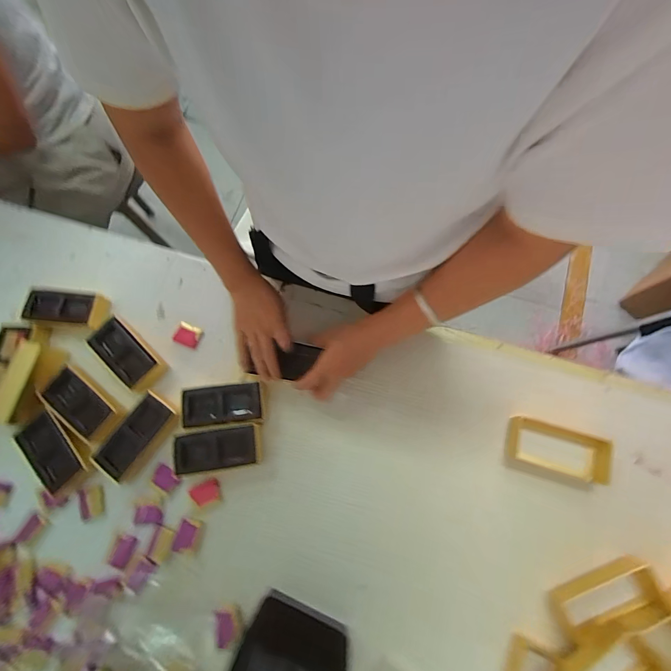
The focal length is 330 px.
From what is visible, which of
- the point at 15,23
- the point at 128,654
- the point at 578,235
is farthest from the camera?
the point at 15,23

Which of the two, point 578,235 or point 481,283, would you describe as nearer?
point 578,235

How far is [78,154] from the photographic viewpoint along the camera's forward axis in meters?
0.84

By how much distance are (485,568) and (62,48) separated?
687mm

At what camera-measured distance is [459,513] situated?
48.0cm

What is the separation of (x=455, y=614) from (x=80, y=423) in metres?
0.56

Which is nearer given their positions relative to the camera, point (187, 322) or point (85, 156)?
point (187, 322)

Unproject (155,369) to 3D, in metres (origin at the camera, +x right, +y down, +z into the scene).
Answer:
(-0.266, 0.050, 0.493)

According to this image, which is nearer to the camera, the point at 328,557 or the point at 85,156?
the point at 328,557

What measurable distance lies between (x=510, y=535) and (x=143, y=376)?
0.56 meters

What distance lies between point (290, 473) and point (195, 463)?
128 millimetres

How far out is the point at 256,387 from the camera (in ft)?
1.52

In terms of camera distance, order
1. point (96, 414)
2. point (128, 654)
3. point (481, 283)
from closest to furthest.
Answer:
point (481, 283) < point (128, 654) < point (96, 414)

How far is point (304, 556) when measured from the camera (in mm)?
441

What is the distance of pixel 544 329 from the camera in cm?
125.0

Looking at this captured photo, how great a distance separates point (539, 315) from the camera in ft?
4.14

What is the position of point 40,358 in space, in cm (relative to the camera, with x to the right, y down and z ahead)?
(-42.3, 3.3, 47.9)

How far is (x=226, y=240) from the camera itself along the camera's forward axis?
42.4cm

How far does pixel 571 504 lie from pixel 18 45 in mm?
1244

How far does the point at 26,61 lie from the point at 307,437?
918 millimetres

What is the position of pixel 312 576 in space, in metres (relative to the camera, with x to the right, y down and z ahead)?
(-0.030, 0.312, 0.432)

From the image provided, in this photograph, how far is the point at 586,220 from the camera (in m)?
0.23

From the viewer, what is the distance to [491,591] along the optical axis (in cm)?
42.9
